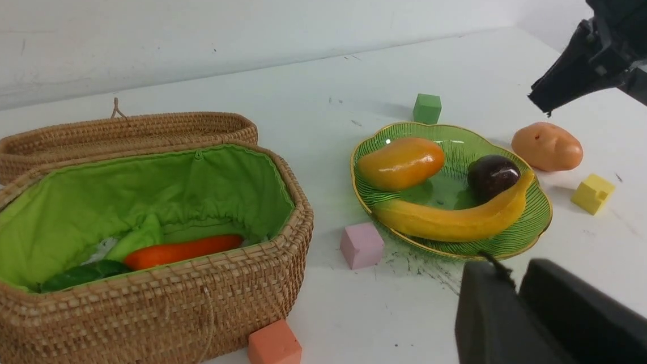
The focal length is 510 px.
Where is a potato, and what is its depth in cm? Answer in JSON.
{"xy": [546, 145], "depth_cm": 69.1}
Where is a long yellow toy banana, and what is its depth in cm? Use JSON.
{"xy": [463, 225], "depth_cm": 57.1}
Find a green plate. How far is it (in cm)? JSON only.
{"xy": [442, 193], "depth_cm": 66.0}
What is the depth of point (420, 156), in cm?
63.1
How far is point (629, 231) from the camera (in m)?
0.66
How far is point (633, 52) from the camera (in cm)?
37.6
